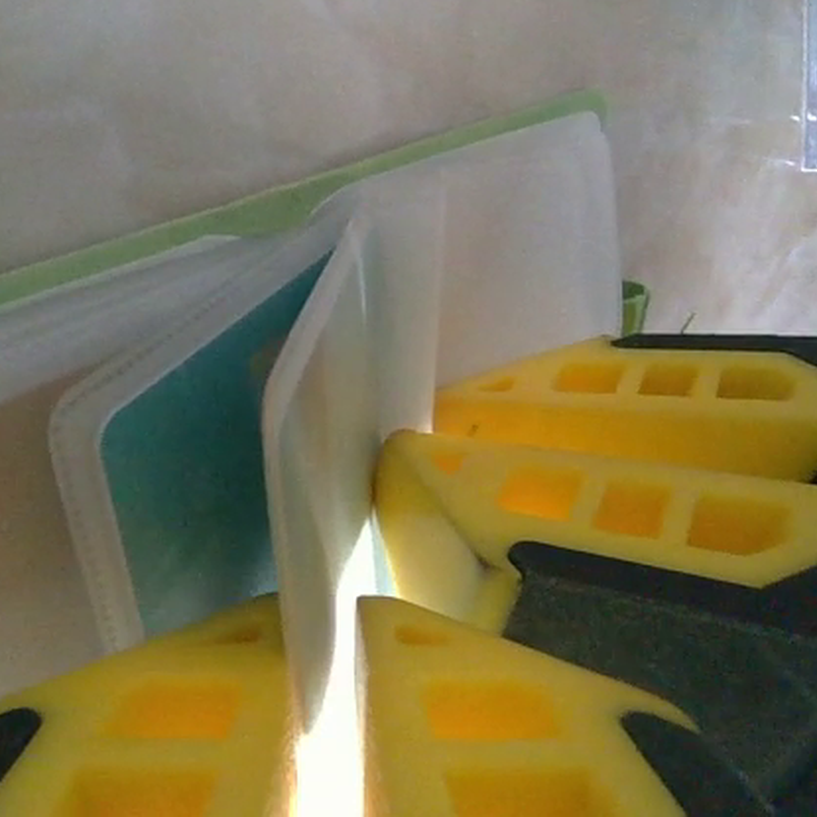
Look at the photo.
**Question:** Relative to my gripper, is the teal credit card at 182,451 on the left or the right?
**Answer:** left

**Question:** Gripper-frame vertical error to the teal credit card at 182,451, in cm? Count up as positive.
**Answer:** 2.1

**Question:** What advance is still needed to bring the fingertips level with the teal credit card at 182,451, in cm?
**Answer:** 0.7

